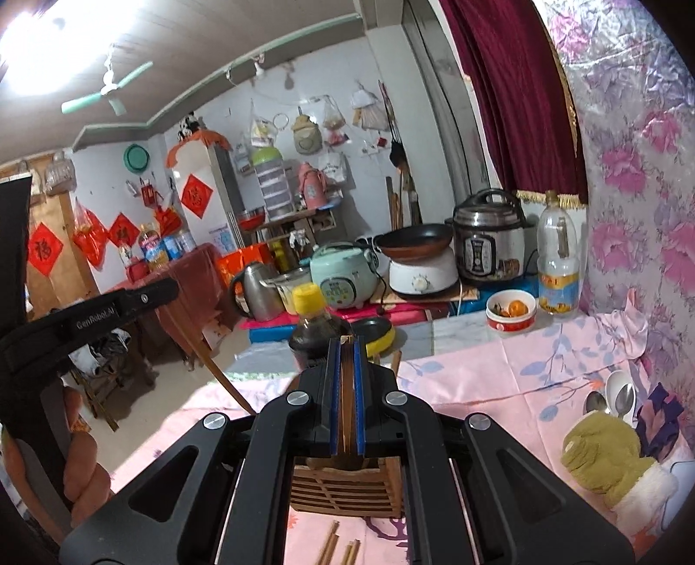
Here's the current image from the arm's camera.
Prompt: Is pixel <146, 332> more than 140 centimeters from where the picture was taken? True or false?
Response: True.

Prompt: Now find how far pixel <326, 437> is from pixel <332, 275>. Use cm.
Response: 78 centimeters.

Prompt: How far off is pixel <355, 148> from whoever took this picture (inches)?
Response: 83 inches.

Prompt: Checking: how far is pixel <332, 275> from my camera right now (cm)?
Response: 84 centimeters.

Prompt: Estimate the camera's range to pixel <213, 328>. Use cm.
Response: 191 centimeters.

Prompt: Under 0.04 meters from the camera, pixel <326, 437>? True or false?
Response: False.

